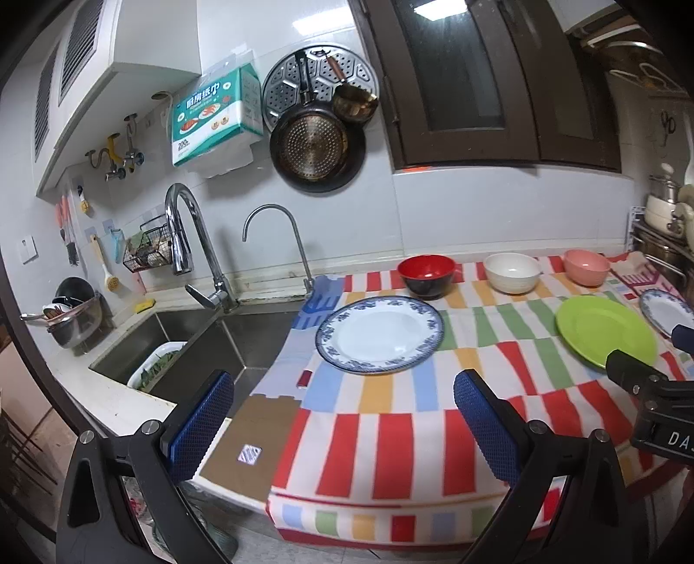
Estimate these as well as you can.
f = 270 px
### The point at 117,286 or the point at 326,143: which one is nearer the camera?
The point at 326,143.

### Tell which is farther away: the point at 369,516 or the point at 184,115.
The point at 184,115.

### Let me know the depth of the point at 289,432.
11.2 in.

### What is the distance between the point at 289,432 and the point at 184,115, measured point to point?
26.7 in.

